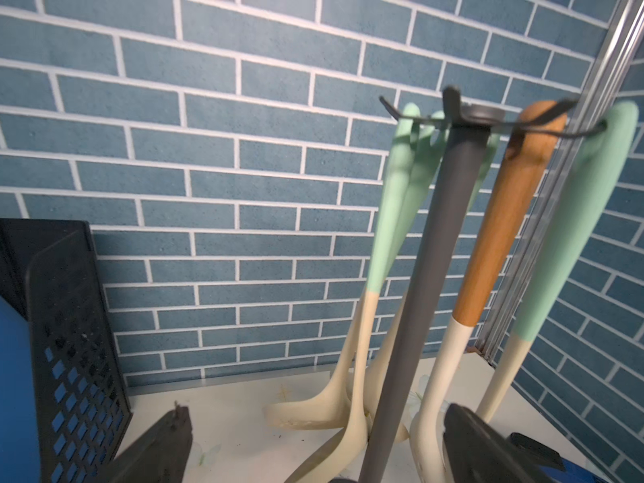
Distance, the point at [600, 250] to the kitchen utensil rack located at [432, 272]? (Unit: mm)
Straight line: 514 mm.
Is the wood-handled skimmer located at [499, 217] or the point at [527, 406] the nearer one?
Looks like the wood-handled skimmer located at [499, 217].
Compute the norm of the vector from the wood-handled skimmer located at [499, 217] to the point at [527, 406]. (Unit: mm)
544 mm
